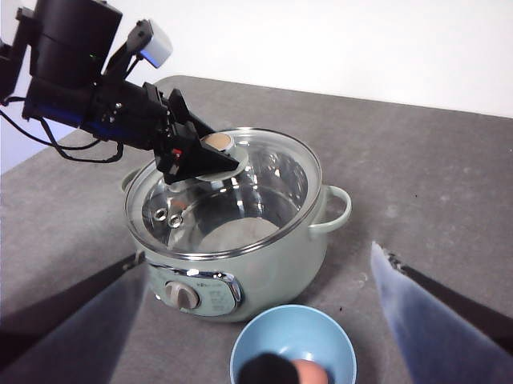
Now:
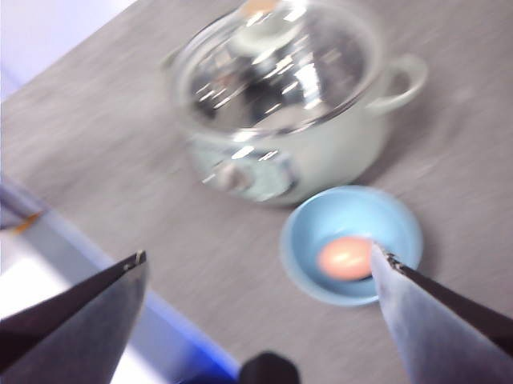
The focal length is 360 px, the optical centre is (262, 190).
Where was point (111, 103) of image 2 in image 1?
[63, 213]
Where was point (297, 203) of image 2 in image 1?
[244, 321]
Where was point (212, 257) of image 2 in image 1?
[156, 382]
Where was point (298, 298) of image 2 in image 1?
out of view
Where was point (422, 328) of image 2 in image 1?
on the gripper
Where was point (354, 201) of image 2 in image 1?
[299, 317]
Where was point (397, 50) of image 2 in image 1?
[332, 172]
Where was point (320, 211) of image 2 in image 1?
[267, 328]
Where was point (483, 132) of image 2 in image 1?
[409, 247]
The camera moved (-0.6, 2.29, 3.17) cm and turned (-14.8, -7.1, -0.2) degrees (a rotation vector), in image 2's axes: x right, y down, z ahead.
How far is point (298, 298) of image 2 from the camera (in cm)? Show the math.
Same point in image 1: out of view, so can't triangulate
Depth ≈ 37.2 cm
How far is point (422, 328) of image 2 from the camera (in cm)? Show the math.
Same point in image 1: it moves with the camera, so can't triangulate
Depth ≈ 10.1 cm
